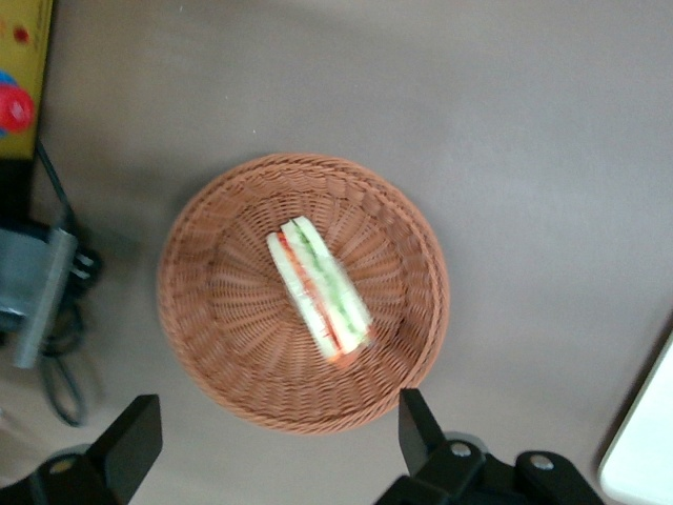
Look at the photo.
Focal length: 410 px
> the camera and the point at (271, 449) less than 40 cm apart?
no
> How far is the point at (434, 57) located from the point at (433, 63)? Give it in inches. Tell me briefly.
Measured point to point, the point at (434, 57) and the point at (433, 63) are 0.2 in apart.
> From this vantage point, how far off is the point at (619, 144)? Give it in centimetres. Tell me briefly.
Looking through the camera, the point at (619, 144) is about 41.2 cm away.
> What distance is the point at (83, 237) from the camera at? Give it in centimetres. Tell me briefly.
From the viewpoint of this photo, the point at (83, 237) is 46.4 cm away.
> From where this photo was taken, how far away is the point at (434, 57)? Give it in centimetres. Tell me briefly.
The point at (434, 57) sits 40.5 cm from the camera.
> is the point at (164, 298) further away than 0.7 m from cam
no
